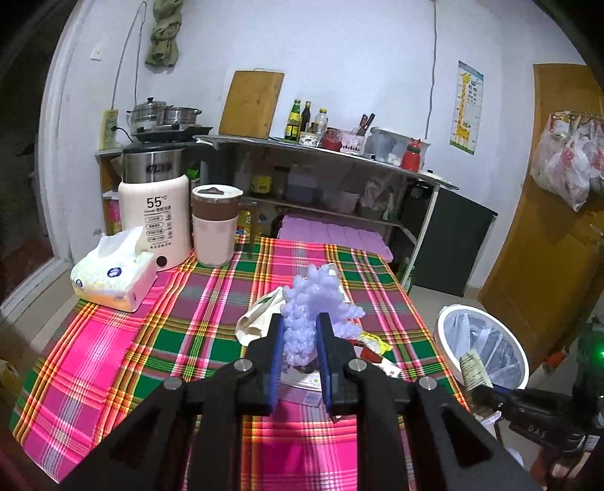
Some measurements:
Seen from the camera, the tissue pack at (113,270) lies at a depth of 25.1 centimeters.
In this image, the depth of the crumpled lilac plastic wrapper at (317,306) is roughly 13.1 centimeters.
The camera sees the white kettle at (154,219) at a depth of 32.2 centimeters.
